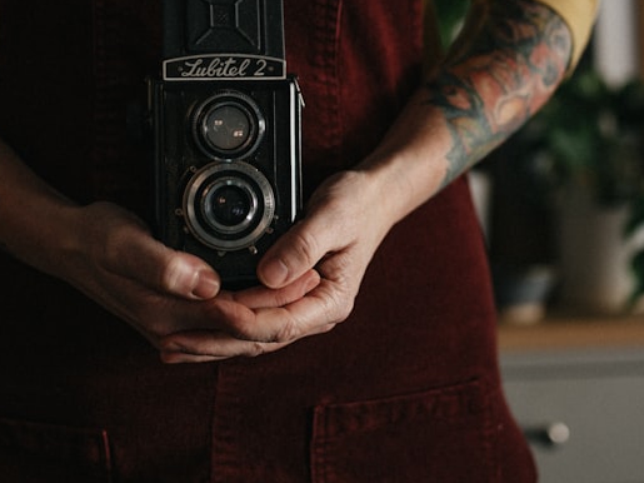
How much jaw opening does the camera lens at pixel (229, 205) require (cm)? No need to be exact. Roughly 5cm.
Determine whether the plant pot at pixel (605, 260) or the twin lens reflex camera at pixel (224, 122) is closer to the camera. The twin lens reflex camera.
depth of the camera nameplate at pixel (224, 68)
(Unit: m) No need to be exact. Roughly 0.93m.
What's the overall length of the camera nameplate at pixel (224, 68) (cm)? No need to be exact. Roughly 7cm.
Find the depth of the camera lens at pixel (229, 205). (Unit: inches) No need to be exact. Roughly 36in.
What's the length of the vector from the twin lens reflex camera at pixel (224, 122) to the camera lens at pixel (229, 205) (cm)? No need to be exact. Roughly 5cm.
